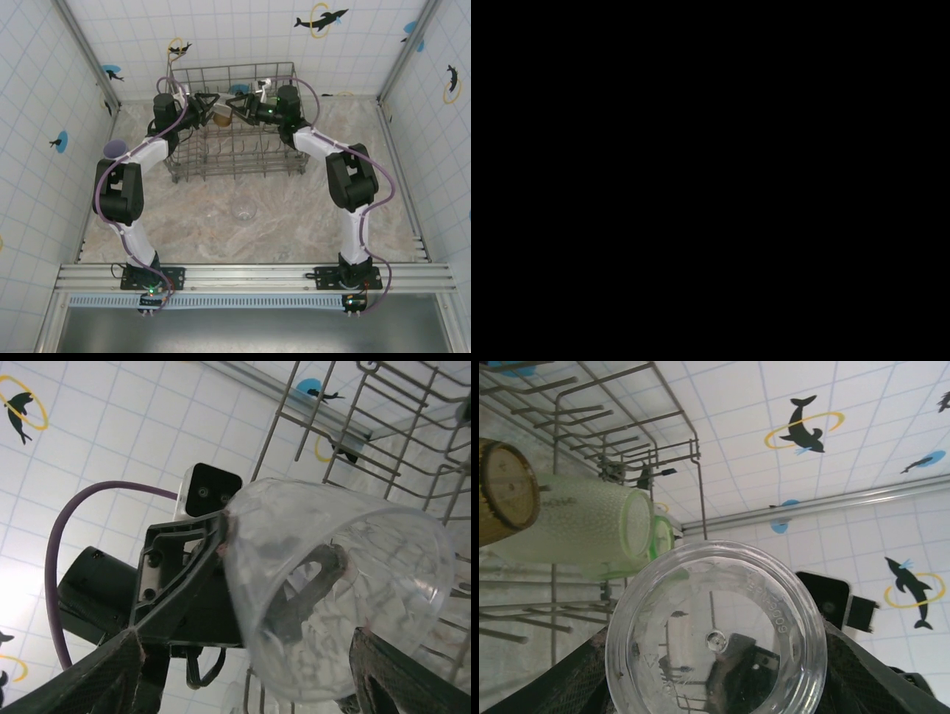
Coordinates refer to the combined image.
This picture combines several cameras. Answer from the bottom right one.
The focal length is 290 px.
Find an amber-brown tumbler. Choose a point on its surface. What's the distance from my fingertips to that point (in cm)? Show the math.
Where the fingertips would meet: pixel (717, 637), depth: about 9.6 cm
Amber-brown tumbler: pixel (505, 490), depth: about 15.4 cm
Forward = object depth - fingertip depth = 15.4 - 9.6 = 5.8 cm
Right of the fingertips: about -11.4 cm
Down from the fingertips: about -5.9 cm
Distance = sqrt(forward^2 + right^2 + down^2) = sqrt(5.8^2 + (-11.4)^2 + (-5.9)^2) = 14.1 cm
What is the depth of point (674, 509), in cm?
75.2
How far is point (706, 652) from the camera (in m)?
0.10
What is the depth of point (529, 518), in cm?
17.4
